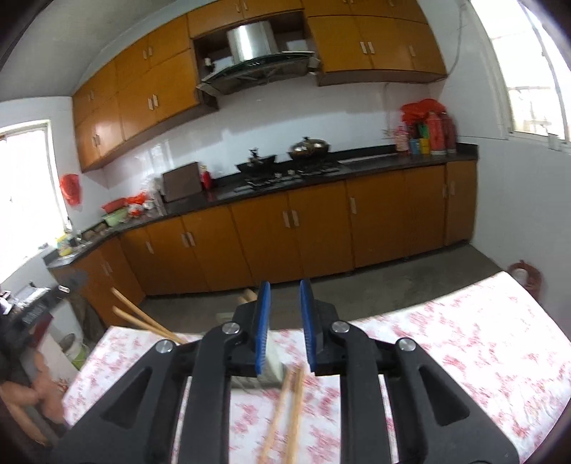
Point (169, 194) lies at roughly 185cm from the camera.
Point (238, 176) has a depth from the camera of 184cm.
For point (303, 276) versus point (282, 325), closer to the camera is point (282, 325).
